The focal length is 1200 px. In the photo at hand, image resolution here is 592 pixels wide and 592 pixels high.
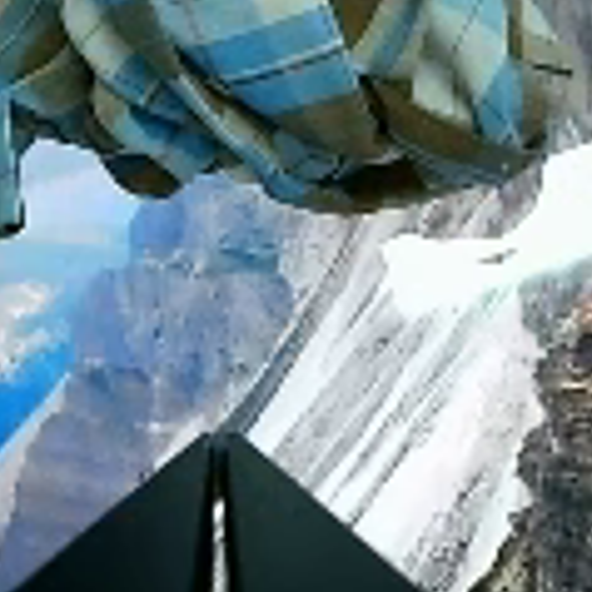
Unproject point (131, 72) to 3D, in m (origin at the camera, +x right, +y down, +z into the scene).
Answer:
(-0.084, -0.114, 0.605)

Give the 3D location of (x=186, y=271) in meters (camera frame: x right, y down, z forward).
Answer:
(-0.062, -0.014, 0.678)

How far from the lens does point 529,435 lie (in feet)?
2.03

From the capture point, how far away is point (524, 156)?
0.62m

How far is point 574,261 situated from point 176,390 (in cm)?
22.3

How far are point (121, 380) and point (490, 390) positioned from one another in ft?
0.66

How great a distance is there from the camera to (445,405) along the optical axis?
0.63 meters

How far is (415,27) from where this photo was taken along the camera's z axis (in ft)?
1.90

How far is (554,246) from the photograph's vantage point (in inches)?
25.56

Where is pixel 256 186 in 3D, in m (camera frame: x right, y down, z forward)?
(-0.023, -0.063, 0.689)

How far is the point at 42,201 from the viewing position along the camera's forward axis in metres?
0.70

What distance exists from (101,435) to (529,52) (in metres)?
0.31

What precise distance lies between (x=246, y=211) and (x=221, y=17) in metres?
0.14

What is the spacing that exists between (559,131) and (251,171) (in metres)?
0.18

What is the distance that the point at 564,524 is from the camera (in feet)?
1.97

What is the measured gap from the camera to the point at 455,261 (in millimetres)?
654

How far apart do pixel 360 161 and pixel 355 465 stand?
15.7 cm

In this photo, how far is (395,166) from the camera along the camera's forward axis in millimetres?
647
